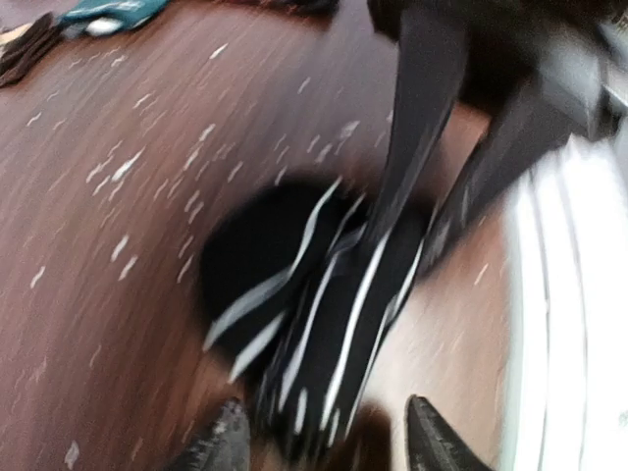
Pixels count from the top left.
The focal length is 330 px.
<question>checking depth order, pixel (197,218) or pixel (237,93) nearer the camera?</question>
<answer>pixel (197,218)</answer>
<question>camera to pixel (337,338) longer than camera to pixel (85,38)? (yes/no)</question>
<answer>no</answer>
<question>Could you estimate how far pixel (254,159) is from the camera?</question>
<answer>14.2 cm or so.</answer>
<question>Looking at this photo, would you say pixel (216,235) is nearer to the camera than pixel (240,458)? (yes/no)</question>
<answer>no</answer>
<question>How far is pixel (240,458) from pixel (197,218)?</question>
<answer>Somewhere around 9.0 cm.</answer>
